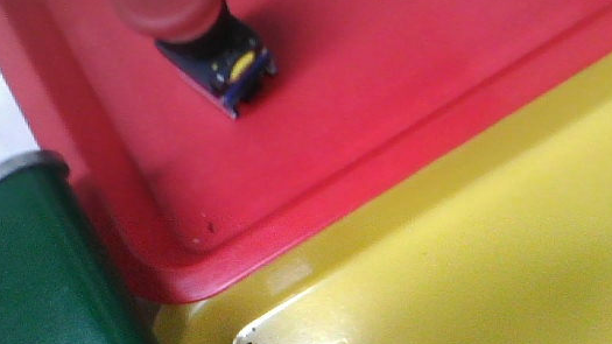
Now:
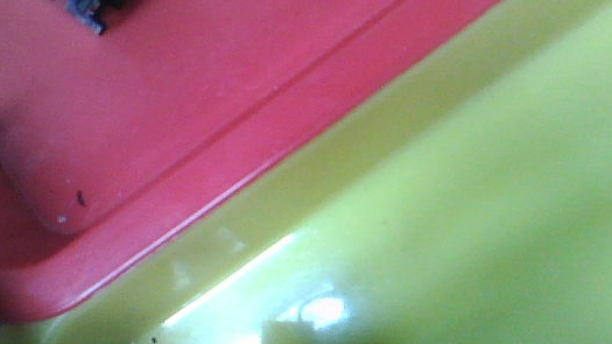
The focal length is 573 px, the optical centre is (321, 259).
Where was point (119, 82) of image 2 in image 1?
[244, 151]
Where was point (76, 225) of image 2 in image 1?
[206, 245]
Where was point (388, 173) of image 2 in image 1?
[429, 223]
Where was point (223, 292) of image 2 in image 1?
[305, 300]
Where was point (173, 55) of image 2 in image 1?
[282, 135]
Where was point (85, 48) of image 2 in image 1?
[222, 127]
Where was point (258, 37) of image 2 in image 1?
[342, 127]
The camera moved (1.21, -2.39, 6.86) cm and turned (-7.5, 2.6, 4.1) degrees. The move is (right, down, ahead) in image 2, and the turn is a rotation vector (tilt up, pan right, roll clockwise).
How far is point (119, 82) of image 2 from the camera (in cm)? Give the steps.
Match in image 1: (244, 151)
Lens distortion: small
Without the rotation = (244, 151) rotated by (7.5, -2.6, -4.1) degrees = (204, 77)
Disparity in x = 204 − 119 = 85 px
Pixels from centre = 204 − 321 = -117 px
Depth = (focal length × move right − pixels from centre × move ahead) ÷ disparity = (573 × 1.21 − (-117) × 6.86) ÷ 85 = (693.33 − (-802.62)) ÷ 85 = 1495.95 ÷ 85 = 17.6 cm
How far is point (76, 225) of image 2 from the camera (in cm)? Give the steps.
Match in image 1: (206, 245)
Lens distortion: small
Without the rotation = (206, 245) rotated by (7.5, -2.6, -4.1) degrees = (174, 178)
Disparity in x = 174 − 76 = 98 px
Pixels from centre = 174 − 321 = -147 px
Depth = (focal length × move right − pixels from centre × move ahead) ÷ disparity = (573 × 1.21 − (-147) × 6.86) ÷ 98 = (693.33 − (-1008.42)) ÷ 98 = 1701.75 ÷ 98 = 17.4 cm
